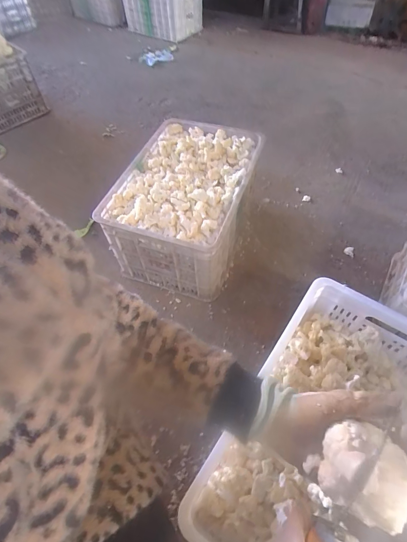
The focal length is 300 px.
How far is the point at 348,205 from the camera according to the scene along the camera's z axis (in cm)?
123.0

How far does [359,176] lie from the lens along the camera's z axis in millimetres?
1315

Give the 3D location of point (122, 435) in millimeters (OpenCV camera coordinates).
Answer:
(-102, 209, 380)

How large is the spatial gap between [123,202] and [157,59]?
1.205 m

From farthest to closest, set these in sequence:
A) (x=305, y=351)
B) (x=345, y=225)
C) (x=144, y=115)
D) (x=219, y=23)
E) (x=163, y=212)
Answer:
(x=219, y=23), (x=144, y=115), (x=345, y=225), (x=163, y=212), (x=305, y=351)

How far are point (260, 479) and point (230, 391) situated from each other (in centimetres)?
31.8

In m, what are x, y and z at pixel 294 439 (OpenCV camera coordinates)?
(0.088, 0.165, 0.293)

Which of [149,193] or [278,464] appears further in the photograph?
[149,193]

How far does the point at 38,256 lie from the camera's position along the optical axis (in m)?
0.183

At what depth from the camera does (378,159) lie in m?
1.403

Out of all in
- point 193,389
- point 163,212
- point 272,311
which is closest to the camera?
point 193,389

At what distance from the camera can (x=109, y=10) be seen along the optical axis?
64.85 inches

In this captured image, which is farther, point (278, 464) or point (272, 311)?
point (272, 311)

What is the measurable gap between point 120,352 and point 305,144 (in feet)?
4.343

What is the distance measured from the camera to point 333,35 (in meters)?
1.669

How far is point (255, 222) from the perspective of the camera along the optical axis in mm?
1153

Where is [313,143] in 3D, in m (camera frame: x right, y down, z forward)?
(0.485, -0.568, 1.328)

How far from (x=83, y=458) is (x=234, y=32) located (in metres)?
2.260

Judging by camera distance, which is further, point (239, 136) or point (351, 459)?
point (239, 136)

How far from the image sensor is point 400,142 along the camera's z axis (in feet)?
4.834

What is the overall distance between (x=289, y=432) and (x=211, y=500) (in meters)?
0.345

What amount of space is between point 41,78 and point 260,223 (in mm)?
1303

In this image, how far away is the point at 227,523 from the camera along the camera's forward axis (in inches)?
20.02
